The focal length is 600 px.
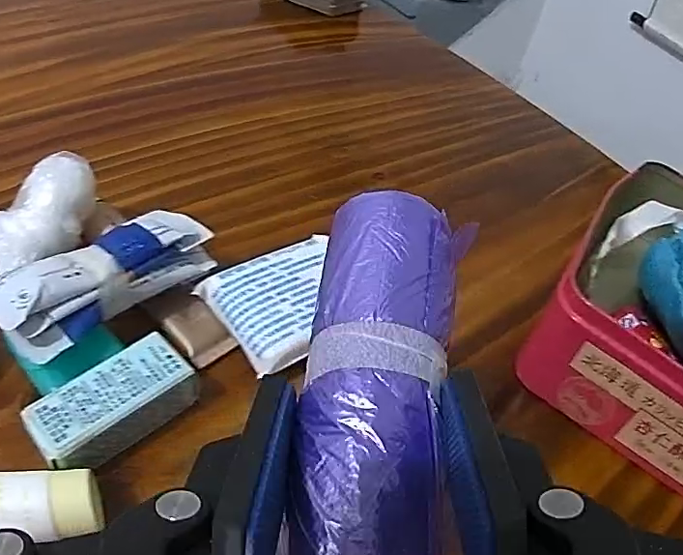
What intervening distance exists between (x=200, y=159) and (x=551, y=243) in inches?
8.66

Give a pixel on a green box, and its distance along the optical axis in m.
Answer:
[107,397], 0.199 m

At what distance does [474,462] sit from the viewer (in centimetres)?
8.8

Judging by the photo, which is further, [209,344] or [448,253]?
[209,344]

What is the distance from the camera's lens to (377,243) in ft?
0.443

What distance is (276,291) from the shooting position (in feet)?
0.830

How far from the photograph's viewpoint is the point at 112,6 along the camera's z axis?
49.1 cm

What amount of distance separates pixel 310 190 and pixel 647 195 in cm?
20.8

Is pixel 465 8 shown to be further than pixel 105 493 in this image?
Yes

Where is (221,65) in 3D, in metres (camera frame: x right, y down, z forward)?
(-0.094, -0.164, 0.435)

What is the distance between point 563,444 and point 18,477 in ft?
0.724

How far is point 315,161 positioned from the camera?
1.190 feet

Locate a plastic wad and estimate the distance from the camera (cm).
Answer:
(35,223), 23.3 cm

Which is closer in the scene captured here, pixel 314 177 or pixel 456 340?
pixel 456 340

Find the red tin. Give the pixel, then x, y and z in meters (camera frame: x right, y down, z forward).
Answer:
(682, 436), at (0.145, 0.071, 0.218)

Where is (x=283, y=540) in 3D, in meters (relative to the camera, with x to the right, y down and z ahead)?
(-0.011, 0.048, 0.100)

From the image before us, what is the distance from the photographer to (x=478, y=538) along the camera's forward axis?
0.077 meters

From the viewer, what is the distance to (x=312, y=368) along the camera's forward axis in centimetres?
12.2

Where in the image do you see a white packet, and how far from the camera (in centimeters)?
[267,310], 24.4 centimeters

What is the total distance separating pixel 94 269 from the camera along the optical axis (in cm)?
21.3

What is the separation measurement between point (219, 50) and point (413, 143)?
0.183 metres
